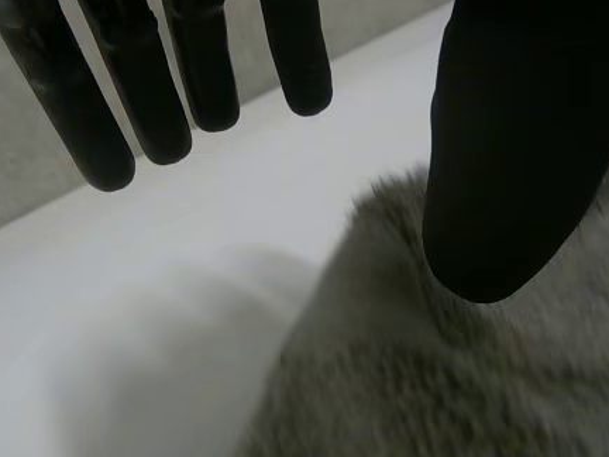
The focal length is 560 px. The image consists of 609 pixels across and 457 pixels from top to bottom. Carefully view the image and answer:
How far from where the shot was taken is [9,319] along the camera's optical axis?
1.222ft

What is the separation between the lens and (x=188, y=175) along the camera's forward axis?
497mm

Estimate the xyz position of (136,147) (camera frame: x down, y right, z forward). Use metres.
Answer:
(-0.084, -0.174, 0.564)

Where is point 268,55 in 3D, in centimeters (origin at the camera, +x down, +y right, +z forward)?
(-19.7, -4.1, 62.6)

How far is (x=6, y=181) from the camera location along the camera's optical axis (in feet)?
1.645

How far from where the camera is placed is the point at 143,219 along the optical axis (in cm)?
45.0

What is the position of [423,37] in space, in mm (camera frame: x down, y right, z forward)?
(-227, 141, 659)

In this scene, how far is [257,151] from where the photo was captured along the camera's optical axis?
0.497m

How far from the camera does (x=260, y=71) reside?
62.5 centimetres

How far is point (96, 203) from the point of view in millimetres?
493

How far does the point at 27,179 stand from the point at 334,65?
14.17 inches

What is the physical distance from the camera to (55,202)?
52.0 cm

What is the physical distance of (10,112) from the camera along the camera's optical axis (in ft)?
1.621
